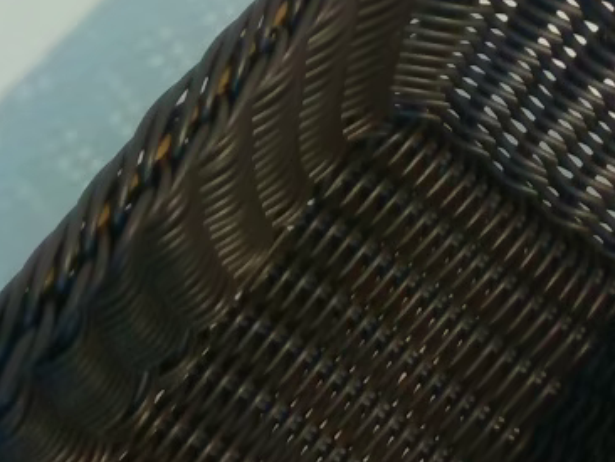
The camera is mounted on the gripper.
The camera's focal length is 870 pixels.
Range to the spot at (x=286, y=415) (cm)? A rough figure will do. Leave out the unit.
34

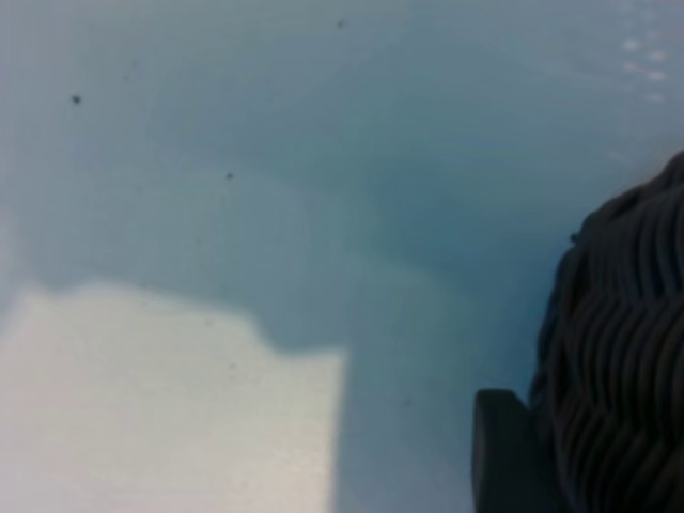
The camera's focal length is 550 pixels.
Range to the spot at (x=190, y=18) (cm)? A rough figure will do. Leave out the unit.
17

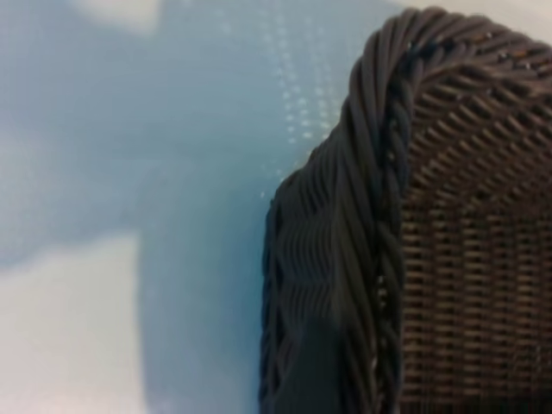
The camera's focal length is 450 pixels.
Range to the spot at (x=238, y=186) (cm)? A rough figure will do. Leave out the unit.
24

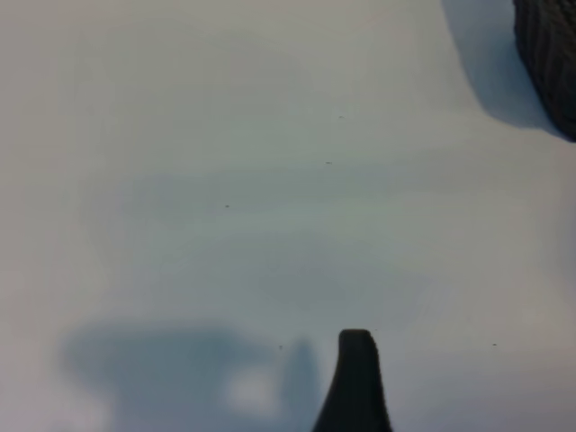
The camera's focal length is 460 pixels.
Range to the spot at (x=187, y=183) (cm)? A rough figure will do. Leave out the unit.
41

